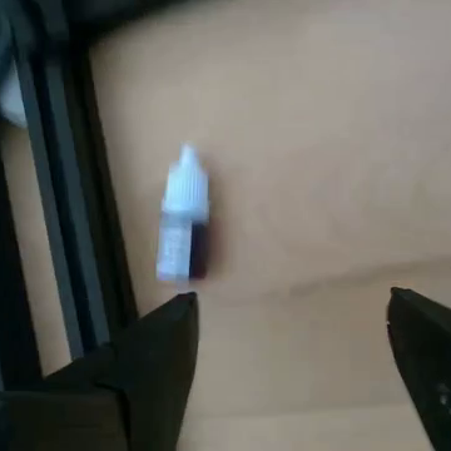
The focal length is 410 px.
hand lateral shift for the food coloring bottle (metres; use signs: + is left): +0.035
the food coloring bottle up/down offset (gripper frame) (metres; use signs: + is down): -0.006
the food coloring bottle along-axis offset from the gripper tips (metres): 0.042
